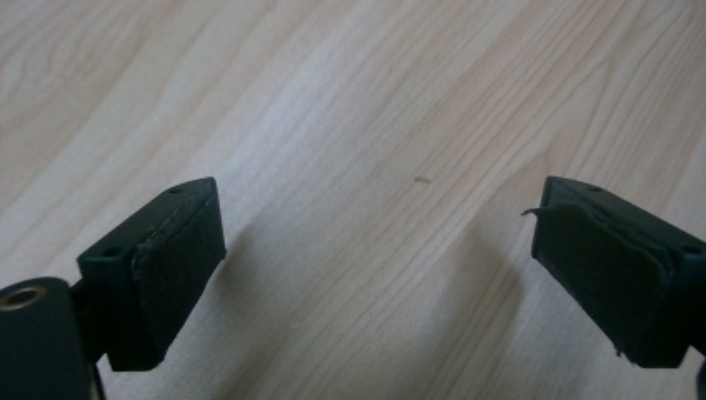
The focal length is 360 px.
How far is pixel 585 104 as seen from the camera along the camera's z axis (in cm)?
13.0

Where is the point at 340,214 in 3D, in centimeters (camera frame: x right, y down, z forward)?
(-0.4, 0.4, 11.4)

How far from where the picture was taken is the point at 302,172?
11.7 centimetres

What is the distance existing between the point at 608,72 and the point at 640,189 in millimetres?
47

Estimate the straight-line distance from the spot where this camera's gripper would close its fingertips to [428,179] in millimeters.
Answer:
19

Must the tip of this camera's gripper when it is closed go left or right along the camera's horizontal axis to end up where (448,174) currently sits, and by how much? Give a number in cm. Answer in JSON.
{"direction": "right", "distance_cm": 2.2}

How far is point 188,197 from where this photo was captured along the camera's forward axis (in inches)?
3.20

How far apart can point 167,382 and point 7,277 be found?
0.052 metres

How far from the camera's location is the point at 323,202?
0.114m

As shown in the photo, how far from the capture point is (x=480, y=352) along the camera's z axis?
0.103 meters

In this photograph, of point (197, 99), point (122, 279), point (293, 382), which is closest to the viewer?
point (122, 279)

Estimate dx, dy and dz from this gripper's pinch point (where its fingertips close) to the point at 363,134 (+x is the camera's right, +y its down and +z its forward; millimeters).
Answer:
(-6, -24, 11)

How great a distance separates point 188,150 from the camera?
0.116 metres

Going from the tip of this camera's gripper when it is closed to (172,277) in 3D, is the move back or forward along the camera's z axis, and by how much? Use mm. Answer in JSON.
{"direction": "back", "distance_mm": 41}

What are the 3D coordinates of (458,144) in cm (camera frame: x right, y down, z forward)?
(3.6, -1.9, 12.3)

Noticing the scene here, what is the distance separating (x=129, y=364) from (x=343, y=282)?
57 millimetres

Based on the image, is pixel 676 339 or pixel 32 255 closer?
pixel 676 339

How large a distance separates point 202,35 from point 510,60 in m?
0.115

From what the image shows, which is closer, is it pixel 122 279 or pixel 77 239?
pixel 122 279

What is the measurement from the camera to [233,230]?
0.110 metres

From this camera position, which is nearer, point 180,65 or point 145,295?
point 145,295

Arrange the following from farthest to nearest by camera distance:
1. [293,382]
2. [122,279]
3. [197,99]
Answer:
[197,99], [293,382], [122,279]

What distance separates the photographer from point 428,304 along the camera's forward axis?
10.7 centimetres

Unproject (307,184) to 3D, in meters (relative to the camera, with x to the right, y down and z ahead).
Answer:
(-0.015, -0.005, 0.116)

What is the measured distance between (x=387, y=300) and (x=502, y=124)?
7.3 centimetres

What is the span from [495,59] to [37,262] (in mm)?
162

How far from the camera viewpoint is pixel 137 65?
0.126 m
